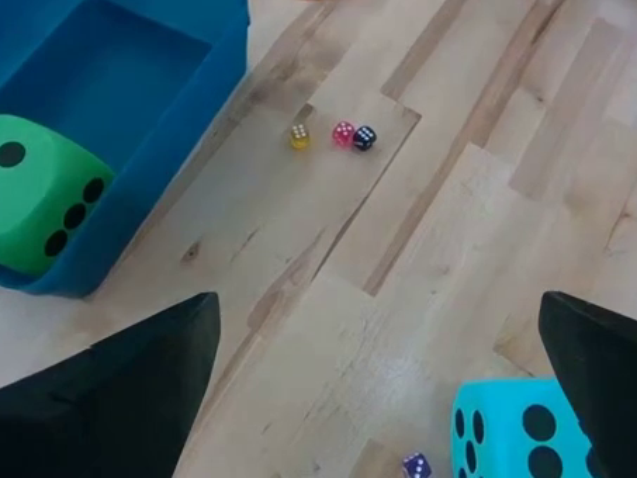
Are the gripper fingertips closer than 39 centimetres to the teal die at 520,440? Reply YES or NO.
YES
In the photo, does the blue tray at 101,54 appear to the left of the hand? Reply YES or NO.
YES
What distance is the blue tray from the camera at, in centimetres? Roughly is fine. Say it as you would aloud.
thirty-eight centimetres
